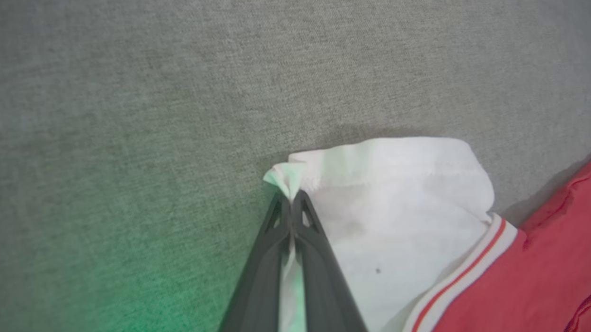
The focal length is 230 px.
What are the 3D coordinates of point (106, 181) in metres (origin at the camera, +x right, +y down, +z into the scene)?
(-0.057, 0.005, 0.068)

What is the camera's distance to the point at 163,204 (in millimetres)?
73

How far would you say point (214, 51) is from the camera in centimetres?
8.3

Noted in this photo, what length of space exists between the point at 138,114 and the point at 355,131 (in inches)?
3.20

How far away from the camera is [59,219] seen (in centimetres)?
6.3

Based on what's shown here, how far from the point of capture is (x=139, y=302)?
0.069 metres

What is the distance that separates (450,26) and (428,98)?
5.5 cm

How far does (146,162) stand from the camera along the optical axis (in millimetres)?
72

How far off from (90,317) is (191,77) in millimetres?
82

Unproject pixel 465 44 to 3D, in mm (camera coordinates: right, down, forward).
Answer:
(104, -75, 139)

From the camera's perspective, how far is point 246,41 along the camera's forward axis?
0.289 feet

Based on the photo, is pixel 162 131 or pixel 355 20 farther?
pixel 355 20

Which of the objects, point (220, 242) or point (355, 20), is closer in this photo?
point (220, 242)

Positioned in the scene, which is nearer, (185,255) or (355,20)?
(185,255)

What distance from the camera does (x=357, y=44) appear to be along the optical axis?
0.107 m

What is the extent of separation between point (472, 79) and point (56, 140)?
19.8 centimetres

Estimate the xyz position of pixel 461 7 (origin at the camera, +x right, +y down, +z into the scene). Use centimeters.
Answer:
(10.5, -10.0, 14.3)

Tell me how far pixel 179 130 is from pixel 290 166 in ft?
0.133

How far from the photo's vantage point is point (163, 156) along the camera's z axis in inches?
2.92

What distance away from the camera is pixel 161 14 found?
0.078 metres

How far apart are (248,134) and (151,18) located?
0.050 meters
